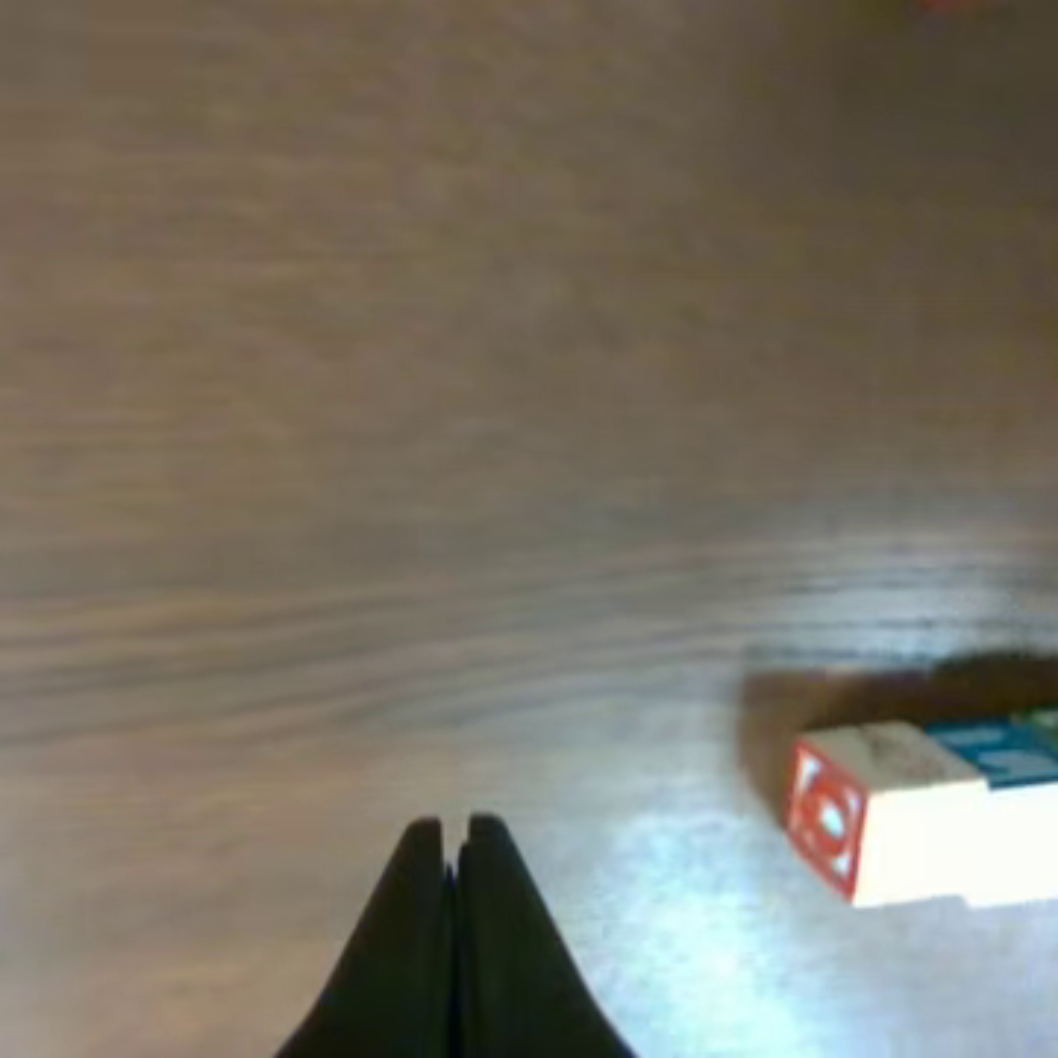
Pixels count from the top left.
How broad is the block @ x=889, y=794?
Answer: approx. 4.1 cm
